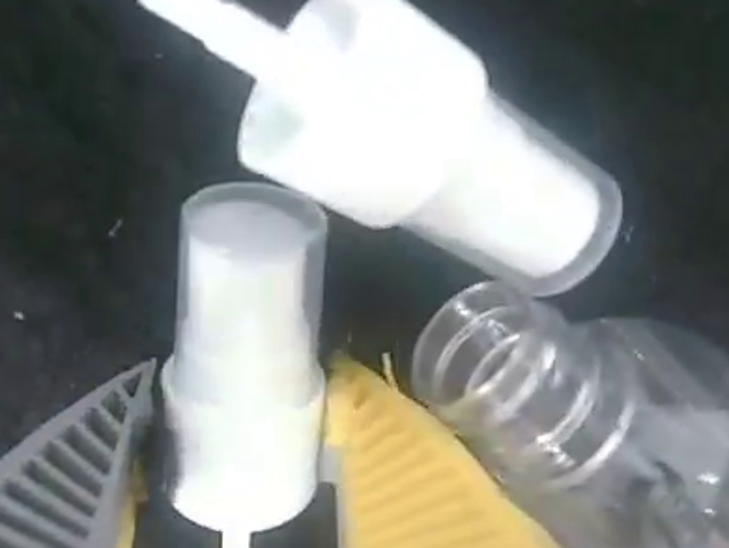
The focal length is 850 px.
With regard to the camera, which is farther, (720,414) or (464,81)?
(720,414)

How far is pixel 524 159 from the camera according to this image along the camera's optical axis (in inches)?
4.29

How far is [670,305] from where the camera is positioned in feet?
0.45

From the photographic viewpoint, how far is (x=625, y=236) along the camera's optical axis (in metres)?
0.13

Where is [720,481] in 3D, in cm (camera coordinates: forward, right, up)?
(12.5, 4.9, -2.9)

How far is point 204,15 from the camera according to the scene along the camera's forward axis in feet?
0.31

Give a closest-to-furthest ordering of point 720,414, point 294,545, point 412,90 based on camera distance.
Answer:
point 412,90, point 720,414, point 294,545

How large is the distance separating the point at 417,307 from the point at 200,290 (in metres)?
0.04

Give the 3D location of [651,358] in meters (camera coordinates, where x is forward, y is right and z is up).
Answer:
(0.125, 0.040, -0.012)

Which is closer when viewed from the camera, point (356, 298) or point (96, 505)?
point (96, 505)

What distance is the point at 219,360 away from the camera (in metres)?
0.11

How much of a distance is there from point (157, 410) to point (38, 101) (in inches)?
1.82

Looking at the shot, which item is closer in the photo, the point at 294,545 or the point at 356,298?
the point at 356,298

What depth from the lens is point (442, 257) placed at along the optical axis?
12.9 centimetres

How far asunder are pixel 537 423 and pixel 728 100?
50 millimetres

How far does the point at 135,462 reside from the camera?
11.3 centimetres

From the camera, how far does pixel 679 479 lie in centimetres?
12.2

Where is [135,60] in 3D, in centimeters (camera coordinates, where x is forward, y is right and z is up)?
(10.8, -3.0, 2.8)

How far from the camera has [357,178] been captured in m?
0.10

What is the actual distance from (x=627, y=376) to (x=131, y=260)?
0.07m

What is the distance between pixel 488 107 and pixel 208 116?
37 mm

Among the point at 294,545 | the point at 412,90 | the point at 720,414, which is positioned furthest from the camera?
the point at 294,545

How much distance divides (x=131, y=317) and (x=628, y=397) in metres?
0.07
